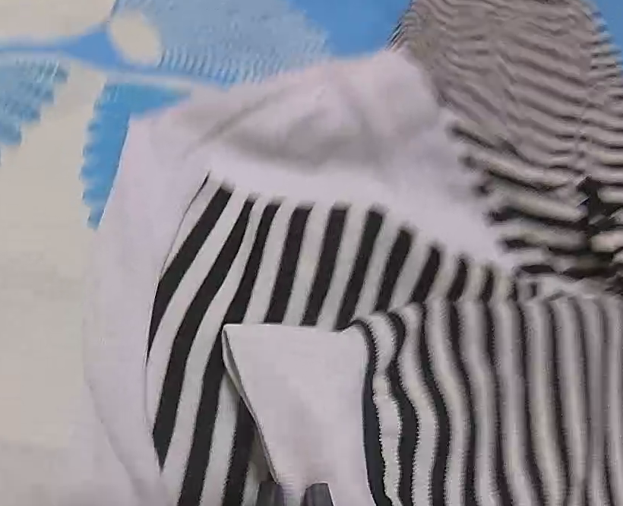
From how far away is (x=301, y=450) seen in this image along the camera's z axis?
19.5 centimetres

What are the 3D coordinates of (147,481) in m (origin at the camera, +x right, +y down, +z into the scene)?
(-0.063, 0.084, 0.195)

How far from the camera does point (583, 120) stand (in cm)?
35.6

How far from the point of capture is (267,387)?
0.211 m

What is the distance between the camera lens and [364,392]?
222 millimetres

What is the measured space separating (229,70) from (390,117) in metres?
0.100

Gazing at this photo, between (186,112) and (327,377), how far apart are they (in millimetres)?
151

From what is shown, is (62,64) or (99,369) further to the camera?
(62,64)

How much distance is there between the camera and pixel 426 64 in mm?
325

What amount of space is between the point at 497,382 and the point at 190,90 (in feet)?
0.721

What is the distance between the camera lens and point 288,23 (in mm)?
357

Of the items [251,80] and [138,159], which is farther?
[251,80]

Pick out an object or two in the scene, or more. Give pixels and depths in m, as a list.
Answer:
- white panel [304, 384]: 0.215 m
- small black-and-white striped hooded garment [464, 324]: 0.247 m

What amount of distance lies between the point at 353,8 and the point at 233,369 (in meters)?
0.286

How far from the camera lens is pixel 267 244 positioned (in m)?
0.252

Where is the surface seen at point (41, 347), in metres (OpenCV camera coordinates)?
(-0.112, 0.036, 0.213)

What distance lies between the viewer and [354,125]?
0.284m
